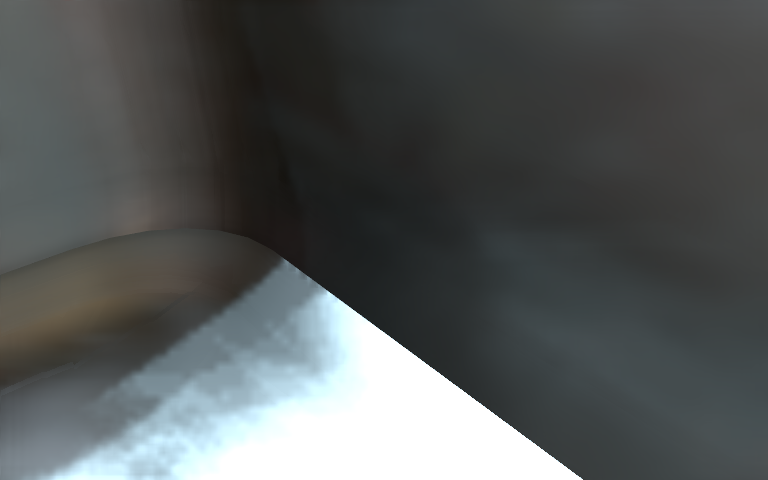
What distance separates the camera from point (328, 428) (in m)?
0.17

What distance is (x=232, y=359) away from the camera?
19.9 centimetres

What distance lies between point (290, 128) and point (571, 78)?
10.5 cm

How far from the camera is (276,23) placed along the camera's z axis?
19.2 centimetres

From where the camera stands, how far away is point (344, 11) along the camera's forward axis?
6.49 inches

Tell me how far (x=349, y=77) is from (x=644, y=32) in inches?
3.23

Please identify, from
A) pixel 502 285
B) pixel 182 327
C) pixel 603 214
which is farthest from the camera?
pixel 182 327

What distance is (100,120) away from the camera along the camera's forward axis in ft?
0.79

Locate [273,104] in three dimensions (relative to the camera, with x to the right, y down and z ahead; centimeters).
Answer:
(-3.2, -3.9, 21.0)

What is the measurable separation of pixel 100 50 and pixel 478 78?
0.14 metres

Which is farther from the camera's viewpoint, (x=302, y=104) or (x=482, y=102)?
(x=302, y=104)

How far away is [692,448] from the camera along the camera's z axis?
126 mm

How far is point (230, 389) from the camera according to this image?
0.619ft

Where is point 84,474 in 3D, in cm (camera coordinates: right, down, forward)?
(-7.0, 5.5, 16.9)

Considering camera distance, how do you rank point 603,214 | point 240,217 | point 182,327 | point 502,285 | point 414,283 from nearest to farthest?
point 603,214 < point 502,285 < point 414,283 < point 182,327 < point 240,217

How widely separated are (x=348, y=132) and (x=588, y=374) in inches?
3.26

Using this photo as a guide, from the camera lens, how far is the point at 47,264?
0.24m

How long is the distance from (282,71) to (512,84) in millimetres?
87

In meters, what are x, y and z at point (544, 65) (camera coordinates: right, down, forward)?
(0.027, -0.030, 0.123)

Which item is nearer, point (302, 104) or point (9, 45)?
point (302, 104)

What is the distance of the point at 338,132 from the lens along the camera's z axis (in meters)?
0.19

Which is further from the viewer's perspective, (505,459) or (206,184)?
(206,184)

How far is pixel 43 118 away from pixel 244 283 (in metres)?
0.08
